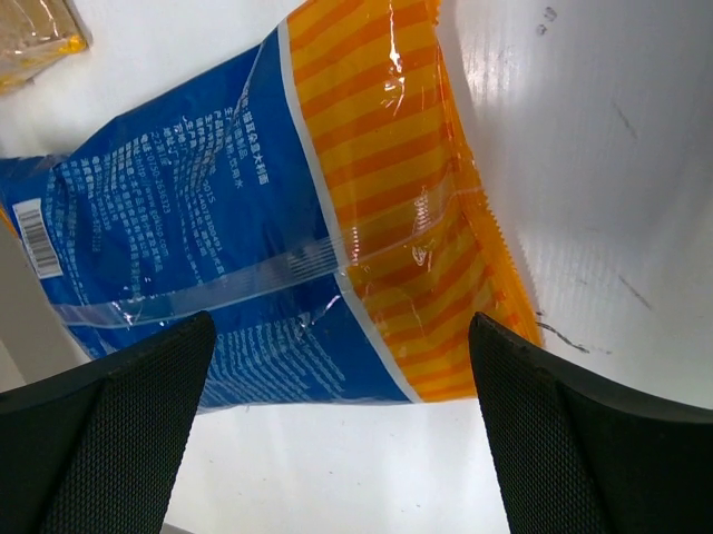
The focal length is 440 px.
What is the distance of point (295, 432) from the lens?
286 mm

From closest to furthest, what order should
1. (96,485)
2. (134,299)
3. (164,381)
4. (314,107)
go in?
(96,485)
(164,381)
(314,107)
(134,299)

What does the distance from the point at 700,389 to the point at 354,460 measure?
18.8cm

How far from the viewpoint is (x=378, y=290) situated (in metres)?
0.157

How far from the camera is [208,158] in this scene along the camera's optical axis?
0.594 ft

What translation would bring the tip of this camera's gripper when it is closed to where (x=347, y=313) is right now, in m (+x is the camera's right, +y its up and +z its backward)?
(0.003, 0.001, -0.012)

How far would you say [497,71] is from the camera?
6.33 inches

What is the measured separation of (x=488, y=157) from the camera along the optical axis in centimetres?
17.5

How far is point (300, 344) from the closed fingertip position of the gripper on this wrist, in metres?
0.030

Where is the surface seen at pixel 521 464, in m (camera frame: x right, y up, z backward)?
(0.039, -0.046, -0.103)

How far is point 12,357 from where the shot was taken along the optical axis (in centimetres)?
27.4

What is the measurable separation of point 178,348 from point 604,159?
6.29 inches

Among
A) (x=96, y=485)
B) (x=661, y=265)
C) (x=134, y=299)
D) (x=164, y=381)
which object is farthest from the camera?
(x=134, y=299)

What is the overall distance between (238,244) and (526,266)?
4.76 inches

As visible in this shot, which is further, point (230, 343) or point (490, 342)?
point (230, 343)

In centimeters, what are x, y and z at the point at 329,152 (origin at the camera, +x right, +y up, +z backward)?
(-0.9, 4.0, -14.9)

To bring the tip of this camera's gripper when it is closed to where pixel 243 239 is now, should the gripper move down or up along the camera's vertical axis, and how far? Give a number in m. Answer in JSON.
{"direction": "up", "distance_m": 0.029}

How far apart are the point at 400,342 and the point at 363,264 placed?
3.6 cm

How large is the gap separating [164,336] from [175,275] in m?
0.089

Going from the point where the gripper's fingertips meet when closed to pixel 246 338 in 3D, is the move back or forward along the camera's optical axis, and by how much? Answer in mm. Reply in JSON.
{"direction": "forward", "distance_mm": 32}

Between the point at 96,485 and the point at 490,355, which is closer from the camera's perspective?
the point at 96,485

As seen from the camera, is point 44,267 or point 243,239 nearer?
point 243,239

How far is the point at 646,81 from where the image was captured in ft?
0.481

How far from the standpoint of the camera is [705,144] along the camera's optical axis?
0.486 ft

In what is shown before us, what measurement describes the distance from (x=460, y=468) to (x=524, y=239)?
0.143 m

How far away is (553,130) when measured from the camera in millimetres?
163

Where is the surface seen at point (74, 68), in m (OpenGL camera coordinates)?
(-0.149, 0.107, -0.228)
